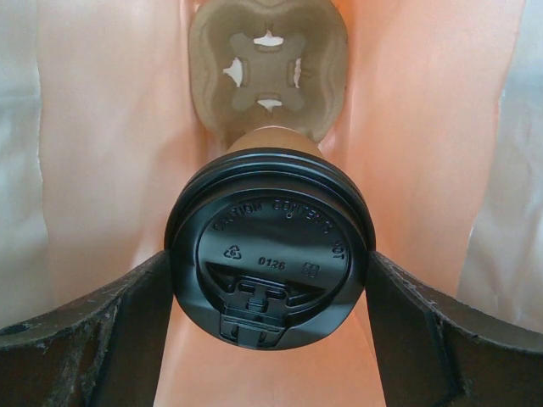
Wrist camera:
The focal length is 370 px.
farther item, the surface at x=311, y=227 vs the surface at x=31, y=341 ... the surface at x=311, y=227
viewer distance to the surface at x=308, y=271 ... 13.9 centimeters
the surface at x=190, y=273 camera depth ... 14.0 centimeters
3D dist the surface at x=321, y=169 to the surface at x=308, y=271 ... 3.9 centimeters
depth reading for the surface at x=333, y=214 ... 12.6 centimeters
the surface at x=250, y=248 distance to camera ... 13.5 centimeters
